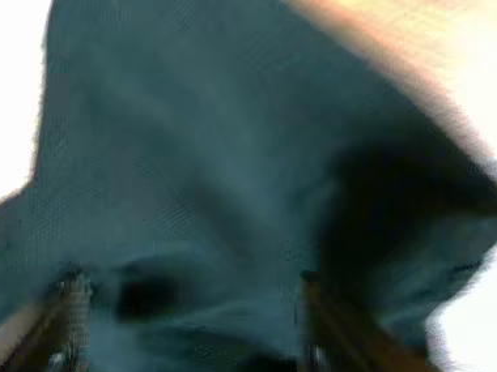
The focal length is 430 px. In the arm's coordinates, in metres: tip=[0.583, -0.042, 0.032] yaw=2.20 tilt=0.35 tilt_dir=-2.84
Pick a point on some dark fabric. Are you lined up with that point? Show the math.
Dark fabric: pixel (242, 165)
Where the gripper would land: (176, 228)
Error right in the picture ~ 0.020 m
Error up in the picture ~ 0.021 m
Picture right, in the arm's axes = (cos(yaw), sin(yaw)) = (cos(2.20), sin(2.20)) = (-0.589, 0.808)
Picture up, in the arm's axes = (-sin(yaw), cos(yaw)) = (-0.808, -0.589)
Move = error right * picture right + error up * picture up = 0.020 * (-0.589, 0.808) + 0.021 * (-0.808, -0.589) = (-0.029, 0.004) m
New position = tip + move = (0.583, -0.042) + (-0.029, 0.004) = (0.554, -0.038) m
Distance to move = sqrt((-0.029)**2 + 0.004**2) = 0.029 m
Lined up (within 0.02 m)? 0.029 >= 0.02, so no
